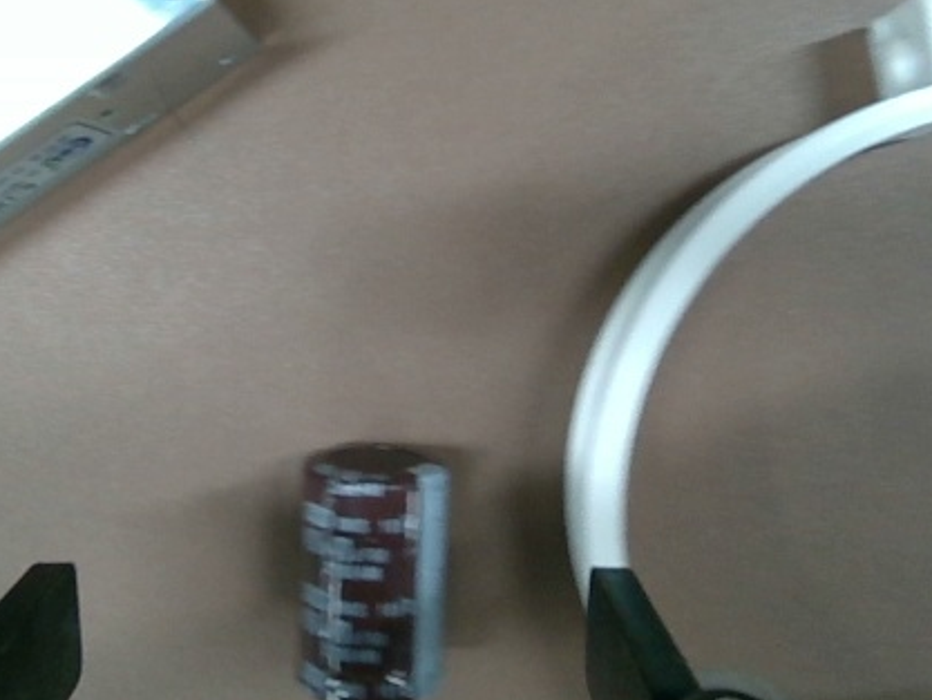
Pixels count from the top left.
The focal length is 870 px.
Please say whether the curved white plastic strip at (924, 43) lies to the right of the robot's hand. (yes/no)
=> yes
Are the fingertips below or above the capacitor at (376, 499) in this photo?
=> below
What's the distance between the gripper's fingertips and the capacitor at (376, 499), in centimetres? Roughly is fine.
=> 2 centimetres
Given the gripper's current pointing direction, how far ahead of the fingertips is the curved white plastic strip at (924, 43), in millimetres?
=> 7 millimetres
